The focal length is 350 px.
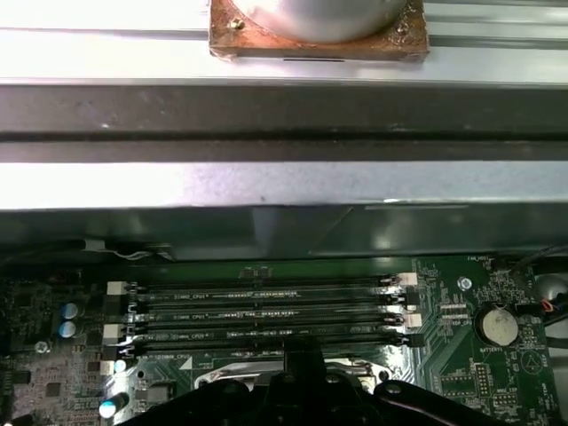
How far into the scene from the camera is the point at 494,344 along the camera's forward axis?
0.623 ft

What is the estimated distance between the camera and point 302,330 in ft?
0.614

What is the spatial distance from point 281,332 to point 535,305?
5.56 inches

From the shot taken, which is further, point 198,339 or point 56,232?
point 198,339

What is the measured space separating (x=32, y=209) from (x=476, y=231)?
14.3 cm

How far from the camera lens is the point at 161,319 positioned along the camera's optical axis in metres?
0.184

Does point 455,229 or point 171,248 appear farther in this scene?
point 171,248

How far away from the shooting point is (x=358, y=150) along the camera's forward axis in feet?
0.172

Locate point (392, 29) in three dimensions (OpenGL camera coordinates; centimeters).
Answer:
(7.9, 13.4, -25.0)

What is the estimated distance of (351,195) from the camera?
5.1cm

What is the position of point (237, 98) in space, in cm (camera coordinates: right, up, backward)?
(-0.7, 1.7, -5.1)

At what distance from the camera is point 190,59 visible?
0.801 feet

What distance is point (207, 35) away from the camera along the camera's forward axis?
250 mm

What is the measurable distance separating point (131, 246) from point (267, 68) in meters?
0.156

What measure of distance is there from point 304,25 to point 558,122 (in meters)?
0.214

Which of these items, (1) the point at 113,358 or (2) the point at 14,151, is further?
(1) the point at 113,358

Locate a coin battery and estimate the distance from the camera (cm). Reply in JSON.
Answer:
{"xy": [497, 325], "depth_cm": 19.0}

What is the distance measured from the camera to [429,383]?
0.612 ft
